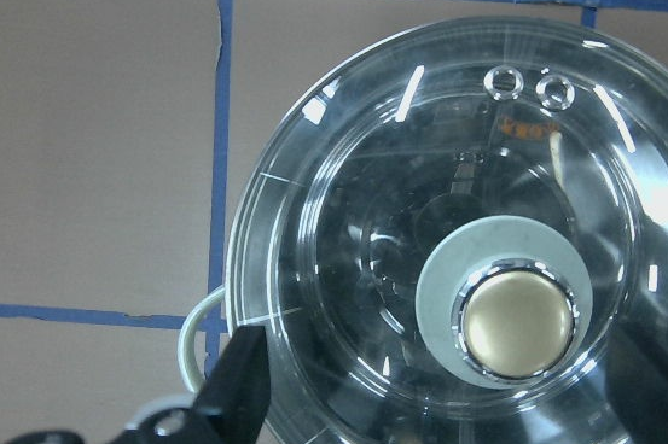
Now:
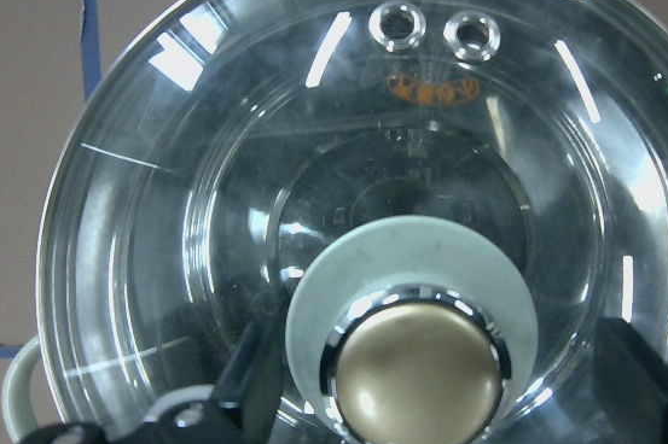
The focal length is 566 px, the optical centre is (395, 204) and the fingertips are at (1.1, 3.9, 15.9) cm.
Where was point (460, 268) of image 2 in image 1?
[543, 250]
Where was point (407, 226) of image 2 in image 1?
[506, 221]
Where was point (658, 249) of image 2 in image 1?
out of view
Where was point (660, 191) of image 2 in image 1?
out of view
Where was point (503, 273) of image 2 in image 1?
[571, 256]
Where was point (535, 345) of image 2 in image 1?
[591, 312]
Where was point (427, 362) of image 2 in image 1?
[524, 310]
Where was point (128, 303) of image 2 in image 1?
[277, 277]
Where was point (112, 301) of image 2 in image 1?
[269, 274]
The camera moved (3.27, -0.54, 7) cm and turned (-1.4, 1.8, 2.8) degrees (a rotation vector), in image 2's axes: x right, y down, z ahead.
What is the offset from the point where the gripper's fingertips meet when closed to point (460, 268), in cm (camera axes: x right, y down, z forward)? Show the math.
Match in image 1: (543, 250)
Lens distortion: small
Corrected for the turn = (543, 250) rotated by (1.4, -1.8, -2.8) degrees = (526, 229)
Shift in x = 526 - 460 = 66 px
Pixels from centre = 526 - 395 = 131 px
Depth = (focal length · move right - pixels from centre · move ahead) / shift = (566 · 3.27 - 131 · 7) / 66 = (1850.82 - 917) / 66 = 933.82 / 66 = 14.1 cm
Right of the camera = (x - centre x) · depth / focal length = (460 - 395) · 14.1 / 566 = 1.6 cm
Down from the camera = (y - centre y) · depth / focal length = (268 - 204) · 14.1 / 566 = 1.6 cm
From the fingertips = (right, down, depth) - fingertips = (1.6, 1.6, 14.1) - (1.1, 3.9, 15.9) = (0.5, -2.3, -1.8) cm
Between the fingers? no
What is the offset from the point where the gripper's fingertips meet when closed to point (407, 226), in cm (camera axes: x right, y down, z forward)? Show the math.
Match in image 1: (506, 221)
Lens distortion: small
Corrected for the turn = (506, 221) rotated by (1.4, -1.8, -2.8) degrees = (488, 202)
Shift in x = 488 - 407 = 81 px
Pixels from centre = 488 - 395 = 93 px
Depth = (focal length · move right - pixels from centre · move ahead) / shift = (566 · 3.27 - 93 · 7) / 81 = (1850.82 - 651) / 81 = 1199.82 / 81 = 14.8 cm
Right of the camera = (x - centre x) · depth / focal length = (407 - 395) · 14.8 / 566 = 0.3 cm
Down from the camera = (y - centre y) · depth / focal length = (226 - 204) · 14.8 / 566 = 0.6 cm
From the fingertips = (right, down, depth) - fingertips = (0.3, 0.6, 14.8) - (1.1, 3.9, 15.9) = (-0.8, -3.3, -1.1) cm
Between the fingers? no
